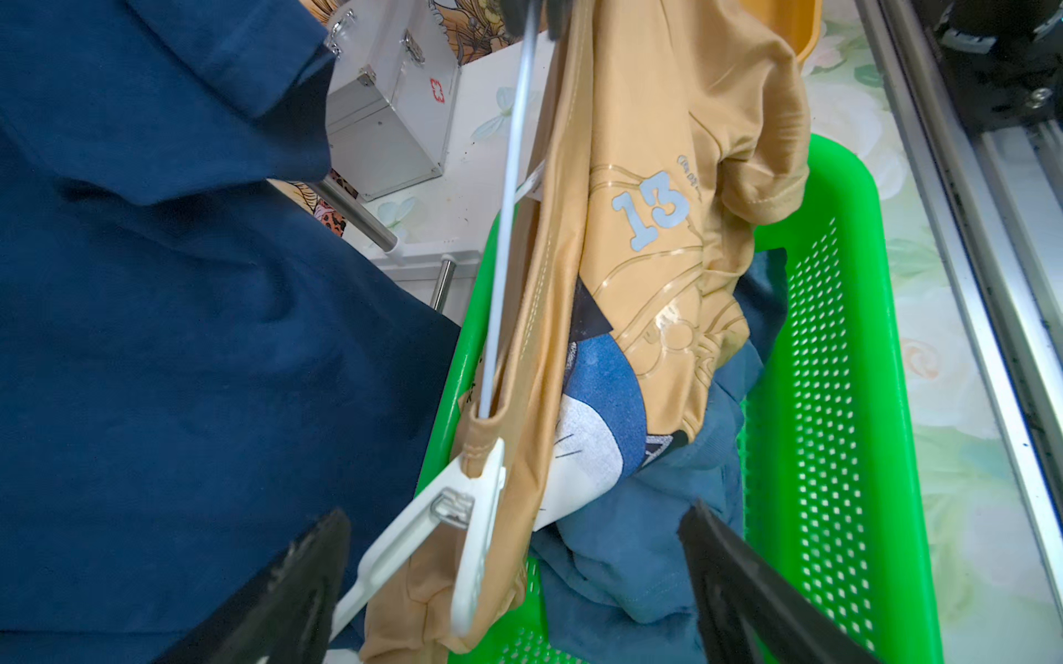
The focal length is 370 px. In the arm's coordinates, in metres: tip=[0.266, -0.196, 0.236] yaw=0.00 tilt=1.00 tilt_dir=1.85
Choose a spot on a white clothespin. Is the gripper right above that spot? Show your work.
White clothespin: at (460, 518)
Where the gripper would land: (631, 527)
Error right in the image ≈ -0.033 m
Error up in the image ≈ 0.004 m
Image right, in the arm's axes = (cos(yaw), sin(yaw)) = (cos(0.00), sin(0.00)) = (1.000, 0.000)
Image up, in the arm's axes = (-sin(yaw), cos(yaw)) = (0.000, 1.000)
Move = error right * image right + error up * image up = -0.033 * (1.000, 0.000) + 0.004 * (0.000, 1.000) = (-0.033, 0.004) m
Target = tip + move = (0.266, -0.196) + (-0.033, 0.004) = (0.233, -0.192) m
Length of the move = sqrt((-0.033)^2 + 0.004^2) = 0.033 m
Lined up (within 0.02 m)? 0.033 >= 0.02, so no
